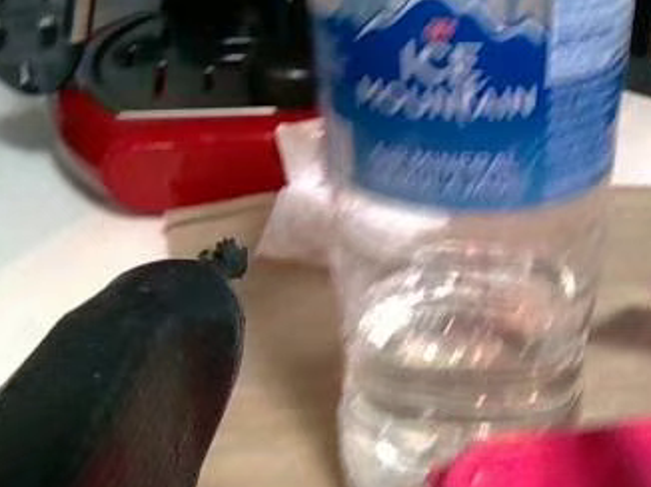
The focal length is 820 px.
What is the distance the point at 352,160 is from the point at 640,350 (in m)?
0.15

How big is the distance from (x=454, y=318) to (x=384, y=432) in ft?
0.13

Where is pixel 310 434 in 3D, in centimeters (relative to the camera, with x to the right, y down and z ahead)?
(-0.4, 5.4, 23.4)

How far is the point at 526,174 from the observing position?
13.9 centimetres

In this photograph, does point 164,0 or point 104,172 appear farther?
point 164,0

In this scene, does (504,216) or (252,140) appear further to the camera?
(252,140)

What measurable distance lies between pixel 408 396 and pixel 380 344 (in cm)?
1.3

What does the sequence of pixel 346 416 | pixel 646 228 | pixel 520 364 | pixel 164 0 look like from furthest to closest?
pixel 164 0
pixel 646 228
pixel 346 416
pixel 520 364

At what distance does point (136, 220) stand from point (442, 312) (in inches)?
8.76

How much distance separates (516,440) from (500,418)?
1.14 inches

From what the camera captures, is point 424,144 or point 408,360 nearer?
point 424,144

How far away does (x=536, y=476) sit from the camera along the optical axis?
13.7 centimetres

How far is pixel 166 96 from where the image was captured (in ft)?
1.22

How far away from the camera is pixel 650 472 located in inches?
5.33

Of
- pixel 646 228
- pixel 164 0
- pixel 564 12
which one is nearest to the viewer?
pixel 564 12

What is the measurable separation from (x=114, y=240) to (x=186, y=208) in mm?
32

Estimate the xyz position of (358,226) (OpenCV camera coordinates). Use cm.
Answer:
(0.7, -0.3, 15.8)

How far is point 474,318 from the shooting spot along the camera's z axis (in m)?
0.16

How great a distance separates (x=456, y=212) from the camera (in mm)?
144

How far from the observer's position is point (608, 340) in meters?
0.26

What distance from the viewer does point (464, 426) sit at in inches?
6.84

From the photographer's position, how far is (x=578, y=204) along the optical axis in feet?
0.49

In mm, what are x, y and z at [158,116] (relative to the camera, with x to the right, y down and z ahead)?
(-70, -54, 353)
